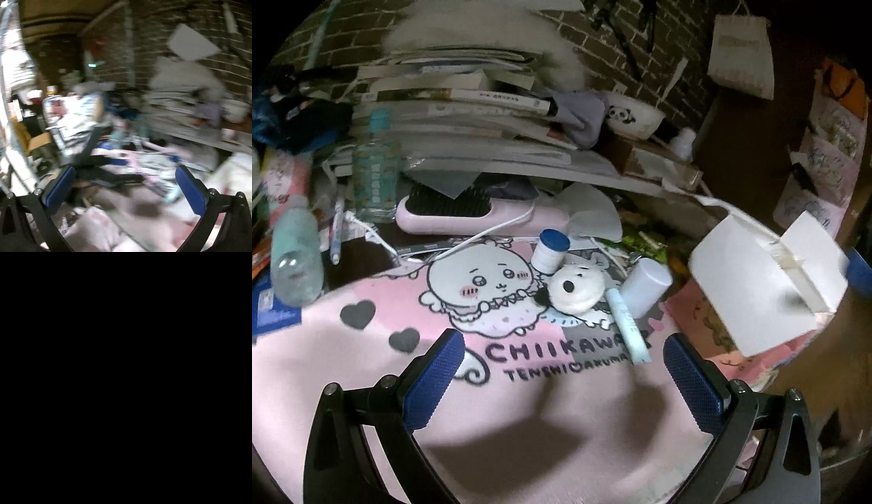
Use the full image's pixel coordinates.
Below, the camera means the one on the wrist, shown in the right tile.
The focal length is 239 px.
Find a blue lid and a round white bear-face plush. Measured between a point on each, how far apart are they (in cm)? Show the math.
Blue lid: at (554, 240), depth ≈ 22.1 cm
Round white bear-face plush: at (577, 288), depth ≈ 19.0 cm
Difference across the image ≈ 4.6 cm
Depth difference = 22.1 - 19.0 = 3.1 cm
Distance = √(difference across the image² + depth difference²) = √(4.6² + 3.1²) = 5.5 cm
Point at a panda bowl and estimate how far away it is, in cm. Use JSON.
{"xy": [633, 114], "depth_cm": 28.7}
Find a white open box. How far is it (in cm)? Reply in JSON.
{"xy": [763, 282], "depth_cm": 14.2}
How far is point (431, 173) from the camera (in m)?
0.20
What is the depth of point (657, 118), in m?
0.29
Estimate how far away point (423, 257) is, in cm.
18.3
